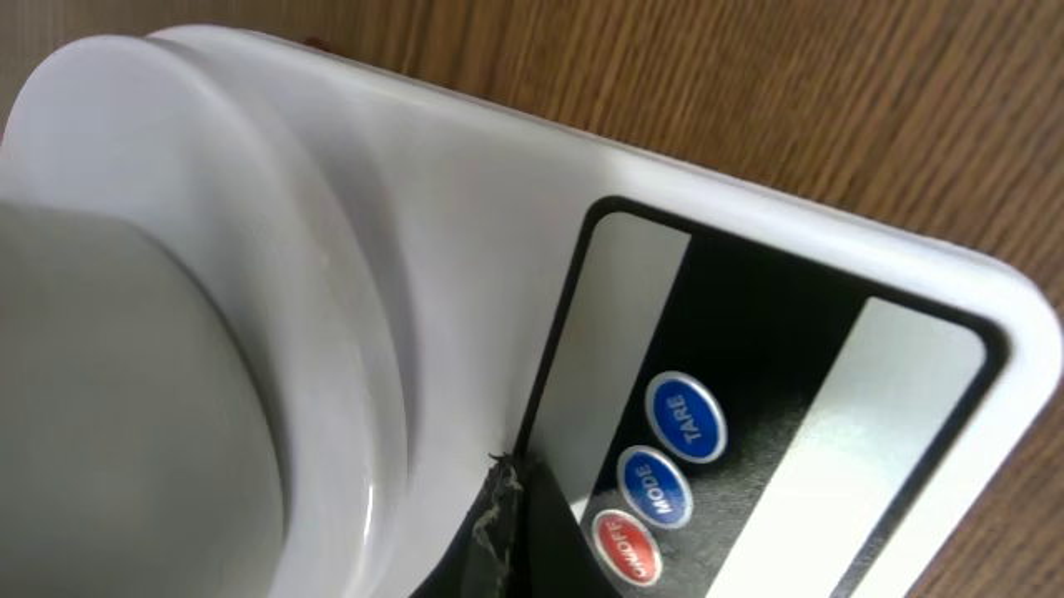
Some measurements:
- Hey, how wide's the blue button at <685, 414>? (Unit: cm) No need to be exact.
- ~1 cm
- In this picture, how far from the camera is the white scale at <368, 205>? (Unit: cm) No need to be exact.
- ~10 cm
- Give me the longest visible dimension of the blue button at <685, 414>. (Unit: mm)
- ~16 mm
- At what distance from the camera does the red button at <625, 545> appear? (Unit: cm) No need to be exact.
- ~9 cm
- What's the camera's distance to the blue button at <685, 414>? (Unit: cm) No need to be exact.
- ~8 cm
